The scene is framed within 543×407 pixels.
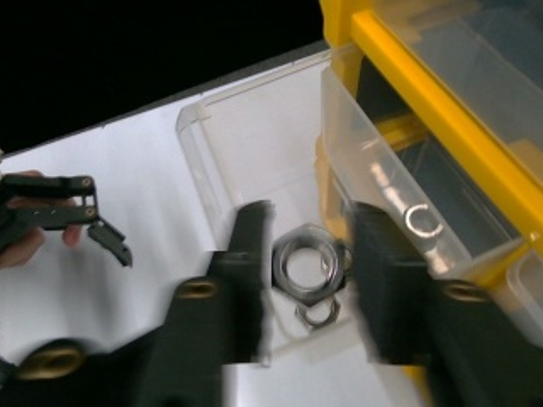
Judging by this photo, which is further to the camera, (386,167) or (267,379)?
(267,379)

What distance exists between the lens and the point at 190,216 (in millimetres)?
372

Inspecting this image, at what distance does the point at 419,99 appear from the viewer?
140 mm

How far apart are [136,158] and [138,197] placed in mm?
52

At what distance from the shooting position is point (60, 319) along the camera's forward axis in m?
0.33

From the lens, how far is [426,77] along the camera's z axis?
0.464 feet

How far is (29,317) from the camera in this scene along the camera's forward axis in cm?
32.9

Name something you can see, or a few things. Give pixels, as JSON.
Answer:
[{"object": "smaller nut", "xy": [319, 314]}, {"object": "large metal hex nut", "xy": [304, 272]}, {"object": "clear plastic drawer", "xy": [211, 144]}]

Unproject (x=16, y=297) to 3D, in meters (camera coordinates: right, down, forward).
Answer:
(-0.236, 0.087, 0.339)

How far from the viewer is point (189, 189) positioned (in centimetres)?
38.9

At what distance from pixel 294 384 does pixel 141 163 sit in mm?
274

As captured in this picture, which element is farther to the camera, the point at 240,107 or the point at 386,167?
the point at 240,107

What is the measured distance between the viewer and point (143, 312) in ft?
1.07

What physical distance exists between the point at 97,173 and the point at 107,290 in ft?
0.45

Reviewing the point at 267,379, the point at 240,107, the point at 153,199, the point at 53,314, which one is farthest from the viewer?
the point at 153,199

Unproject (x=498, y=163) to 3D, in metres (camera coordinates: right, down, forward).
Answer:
(0.074, -0.013, 0.119)

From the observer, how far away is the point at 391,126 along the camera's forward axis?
0.25 m

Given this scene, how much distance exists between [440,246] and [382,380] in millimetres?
198
